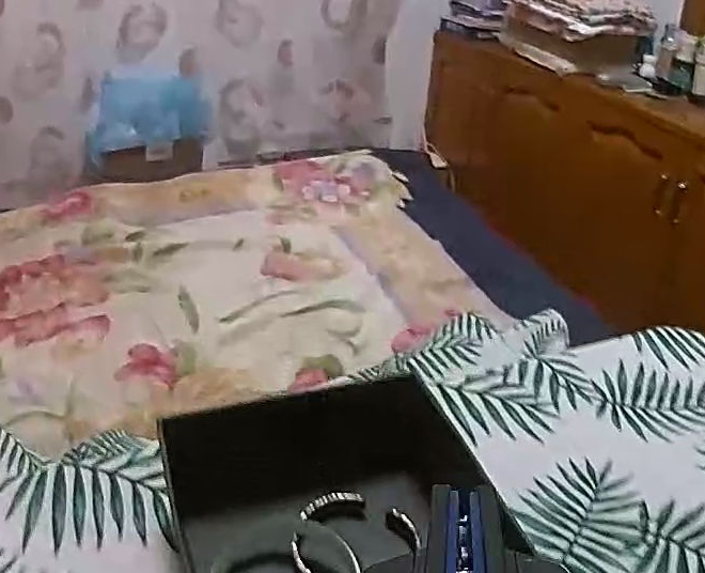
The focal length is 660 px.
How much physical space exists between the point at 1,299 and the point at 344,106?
4.653ft

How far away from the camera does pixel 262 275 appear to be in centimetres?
109.0

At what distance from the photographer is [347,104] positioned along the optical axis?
7.041 ft

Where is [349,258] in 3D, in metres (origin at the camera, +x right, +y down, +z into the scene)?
(-0.005, -0.049, 1.152)

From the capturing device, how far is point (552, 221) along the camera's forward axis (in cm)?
178.2

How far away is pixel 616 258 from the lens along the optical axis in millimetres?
1571

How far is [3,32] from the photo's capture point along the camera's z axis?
1632 millimetres

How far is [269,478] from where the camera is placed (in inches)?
12.06

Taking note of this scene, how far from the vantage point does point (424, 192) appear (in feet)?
4.660

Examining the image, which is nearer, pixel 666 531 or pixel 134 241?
pixel 666 531

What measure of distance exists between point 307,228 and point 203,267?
23.8 centimetres

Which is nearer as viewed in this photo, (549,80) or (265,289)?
(265,289)

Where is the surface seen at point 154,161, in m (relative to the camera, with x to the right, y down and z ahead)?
(-0.566, -0.353, 1.786)

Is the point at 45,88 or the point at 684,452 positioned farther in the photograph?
the point at 45,88

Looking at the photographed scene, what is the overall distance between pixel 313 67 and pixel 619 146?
3.354ft

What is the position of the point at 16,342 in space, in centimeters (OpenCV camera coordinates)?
(-50.8, 7.2, 89.4)

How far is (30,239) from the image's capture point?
116.8 cm

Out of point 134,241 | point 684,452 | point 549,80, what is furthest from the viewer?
point 549,80

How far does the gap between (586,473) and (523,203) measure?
1643 millimetres

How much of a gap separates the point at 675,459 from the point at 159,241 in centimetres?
101.2

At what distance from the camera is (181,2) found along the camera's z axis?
183.0cm

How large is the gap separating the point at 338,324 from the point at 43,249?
60.5 centimetres

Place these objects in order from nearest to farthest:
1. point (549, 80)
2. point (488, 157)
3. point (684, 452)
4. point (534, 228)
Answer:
point (684, 452) < point (549, 80) < point (534, 228) < point (488, 157)
